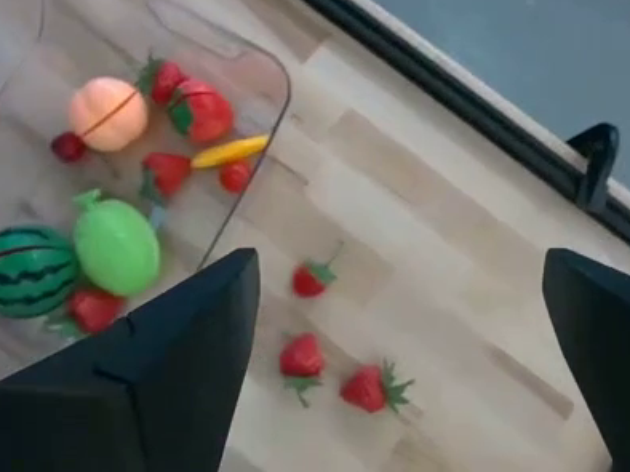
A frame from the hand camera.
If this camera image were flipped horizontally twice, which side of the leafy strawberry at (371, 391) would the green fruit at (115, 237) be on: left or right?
left
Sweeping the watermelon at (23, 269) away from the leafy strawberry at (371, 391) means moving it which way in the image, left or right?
left
